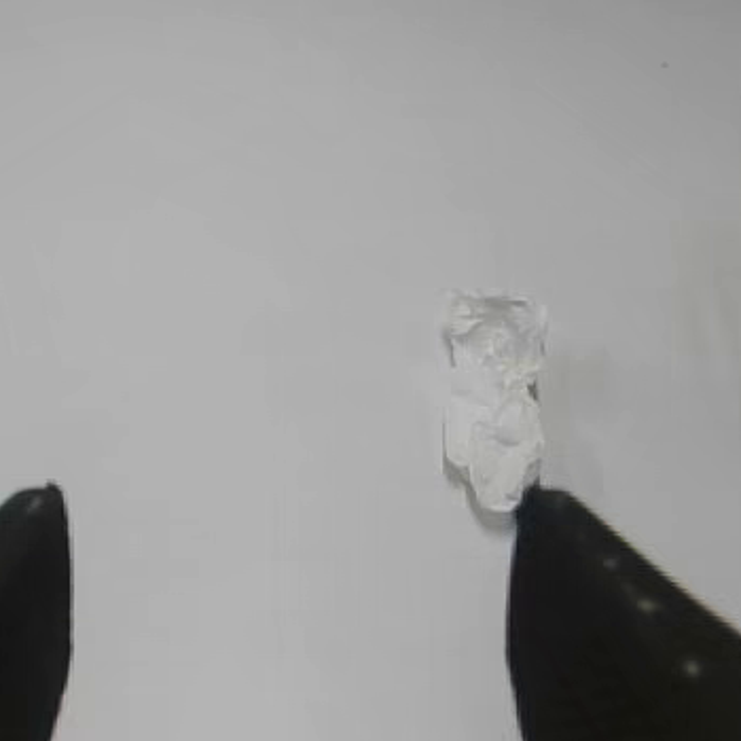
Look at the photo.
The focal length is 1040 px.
Horizontal alignment with the tissue wad requires moving which way, left or right?
[A] right [B] left

[A] right

By how much should the gripper move forward to bring its tips level with the tissue wad?
[A] 19.3 centimeters [B] 60.3 centimeters [C] 41.3 centimeters [D] 28.2 centimeters

[D] 28.2 centimeters

